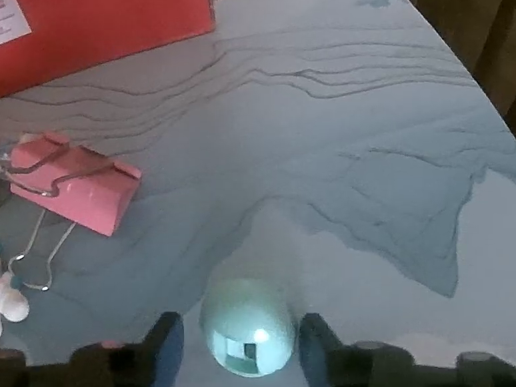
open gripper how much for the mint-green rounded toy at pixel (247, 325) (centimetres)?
~2.4 centimetres
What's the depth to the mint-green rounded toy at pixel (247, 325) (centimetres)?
~13.0 centimetres
